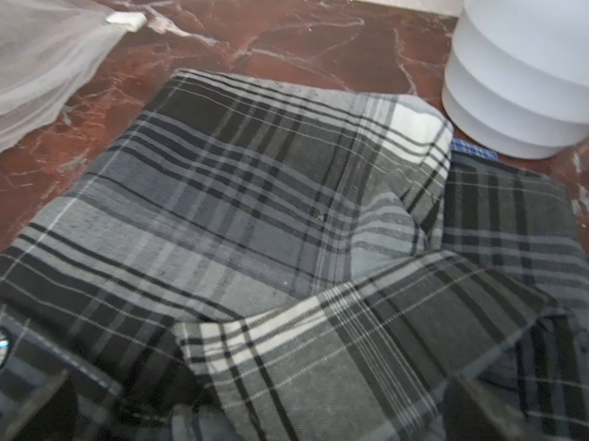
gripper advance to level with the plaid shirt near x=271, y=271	5.6cm.
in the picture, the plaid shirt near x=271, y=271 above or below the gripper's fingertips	Above.
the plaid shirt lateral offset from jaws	Right: 0.4cm.
